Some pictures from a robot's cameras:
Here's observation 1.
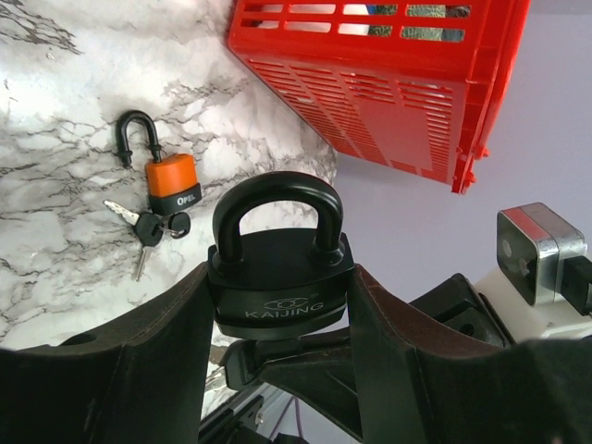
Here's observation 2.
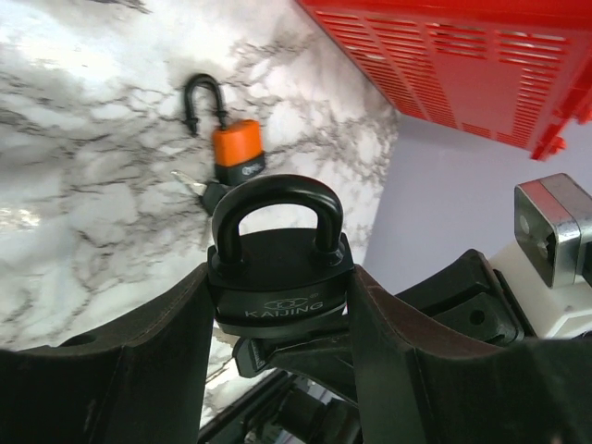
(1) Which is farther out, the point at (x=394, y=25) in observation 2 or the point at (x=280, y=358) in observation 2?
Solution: the point at (x=394, y=25) in observation 2
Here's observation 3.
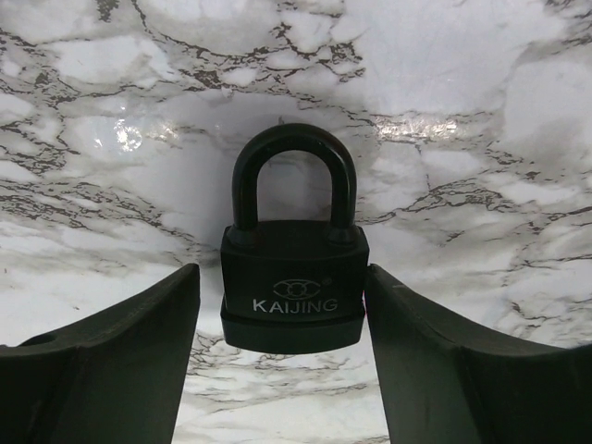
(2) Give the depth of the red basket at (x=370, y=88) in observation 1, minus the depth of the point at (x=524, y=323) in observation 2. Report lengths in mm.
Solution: 133 millimeters
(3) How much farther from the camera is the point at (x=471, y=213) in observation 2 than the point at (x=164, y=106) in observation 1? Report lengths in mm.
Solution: 379 millimeters
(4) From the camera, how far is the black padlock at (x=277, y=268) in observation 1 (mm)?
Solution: 131 millimeters
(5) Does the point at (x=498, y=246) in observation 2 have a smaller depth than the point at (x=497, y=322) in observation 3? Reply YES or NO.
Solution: NO
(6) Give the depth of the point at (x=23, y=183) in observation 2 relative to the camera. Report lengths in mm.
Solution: 178 millimeters
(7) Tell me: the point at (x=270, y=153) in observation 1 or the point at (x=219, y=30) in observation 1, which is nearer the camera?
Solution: the point at (x=219, y=30) in observation 1
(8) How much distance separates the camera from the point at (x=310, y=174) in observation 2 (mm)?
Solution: 433 millimeters
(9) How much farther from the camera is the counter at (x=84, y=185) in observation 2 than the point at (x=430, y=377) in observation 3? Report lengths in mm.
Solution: 128 millimeters
